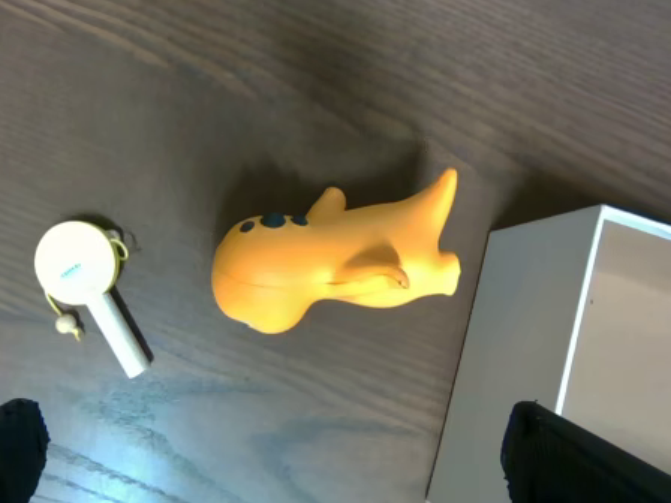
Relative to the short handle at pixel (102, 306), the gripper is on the right.
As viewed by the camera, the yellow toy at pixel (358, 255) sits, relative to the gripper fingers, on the right.
